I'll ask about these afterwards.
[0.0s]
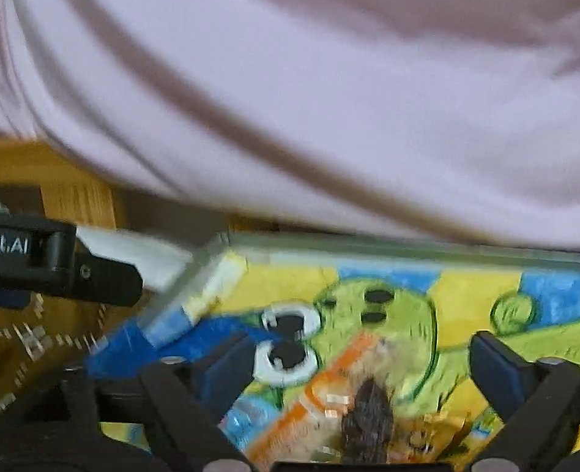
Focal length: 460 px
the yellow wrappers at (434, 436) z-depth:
222 mm
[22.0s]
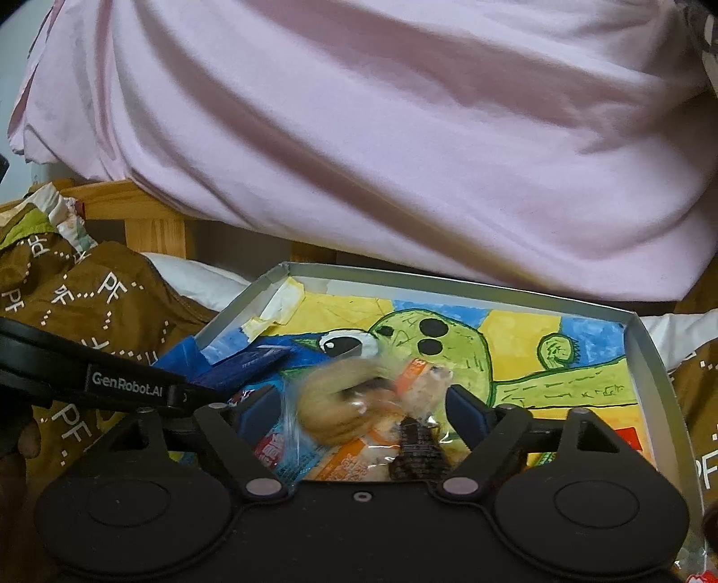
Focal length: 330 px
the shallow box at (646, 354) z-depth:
198 mm
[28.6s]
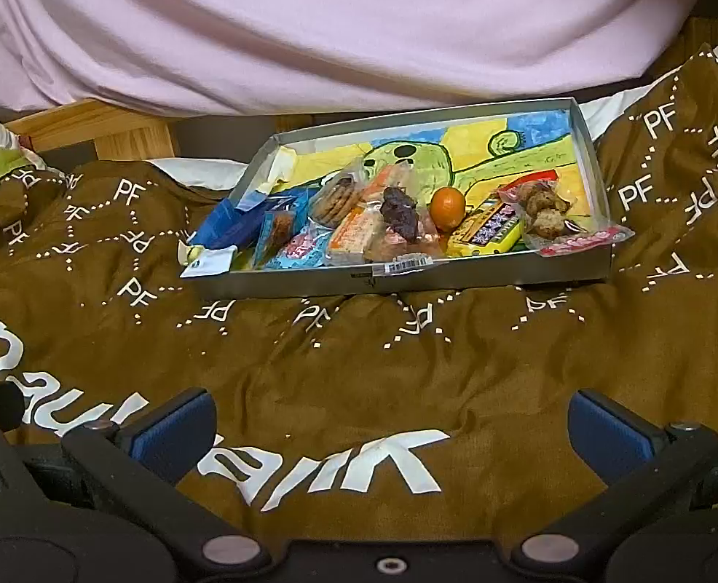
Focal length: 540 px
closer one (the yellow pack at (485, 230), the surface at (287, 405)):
The surface at (287, 405)
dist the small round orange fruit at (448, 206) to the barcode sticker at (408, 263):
69 mm
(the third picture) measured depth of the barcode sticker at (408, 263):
390 mm
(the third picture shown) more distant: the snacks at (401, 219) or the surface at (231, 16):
The surface at (231, 16)
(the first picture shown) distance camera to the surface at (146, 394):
84 mm
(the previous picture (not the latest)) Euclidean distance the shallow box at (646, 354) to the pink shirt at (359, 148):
298 mm
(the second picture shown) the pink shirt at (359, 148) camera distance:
262 mm
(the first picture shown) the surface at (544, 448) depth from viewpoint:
57 mm
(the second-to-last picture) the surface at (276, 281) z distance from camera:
332 mm
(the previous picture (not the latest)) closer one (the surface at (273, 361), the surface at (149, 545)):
The surface at (149, 545)
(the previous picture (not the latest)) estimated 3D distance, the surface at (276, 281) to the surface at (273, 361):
103 mm
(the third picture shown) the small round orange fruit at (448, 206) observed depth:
425 mm
